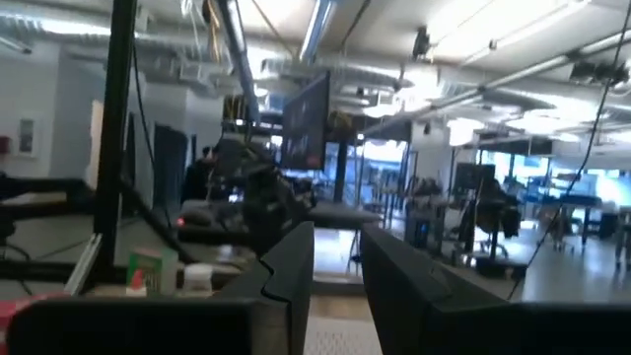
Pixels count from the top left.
[request] If I'm looking through this camera, how far away is pixel (294, 190), in metres?
[reply] 0.63 metres
[request] Compute the depth of pixel (25, 88) in camera coordinates. I need it in metres.
[reply] 4.51 metres
[request] What's the depth to pixel (479, 26), in metres?
[reply] 3.98 metres
[request] Which is farther from the spot the photo was taken from, pixel (504, 22) or pixel (452, 156)?
[reply] pixel (452, 156)
[request] how far away is pixel (591, 27) from the camera in this shot
I need it in metres.
[reply] 3.72 metres
